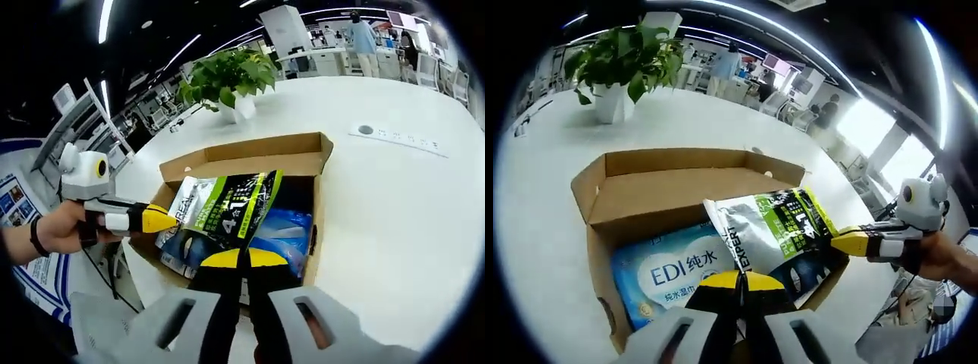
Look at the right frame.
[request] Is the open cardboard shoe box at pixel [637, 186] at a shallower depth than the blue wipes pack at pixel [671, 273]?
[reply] no
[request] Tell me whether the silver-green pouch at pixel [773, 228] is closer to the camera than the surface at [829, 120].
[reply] yes
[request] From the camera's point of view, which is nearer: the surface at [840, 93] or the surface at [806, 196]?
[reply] the surface at [806, 196]
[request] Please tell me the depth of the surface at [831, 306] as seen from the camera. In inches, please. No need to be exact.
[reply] approximately 9 inches
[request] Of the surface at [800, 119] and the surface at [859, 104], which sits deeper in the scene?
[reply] the surface at [859, 104]
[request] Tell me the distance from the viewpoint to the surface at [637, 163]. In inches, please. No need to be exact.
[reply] approximately 9 inches
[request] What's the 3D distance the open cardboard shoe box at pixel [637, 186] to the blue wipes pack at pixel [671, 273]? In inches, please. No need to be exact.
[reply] approximately 5 inches
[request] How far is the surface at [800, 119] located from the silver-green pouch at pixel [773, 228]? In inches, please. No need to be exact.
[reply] approximately 121 inches
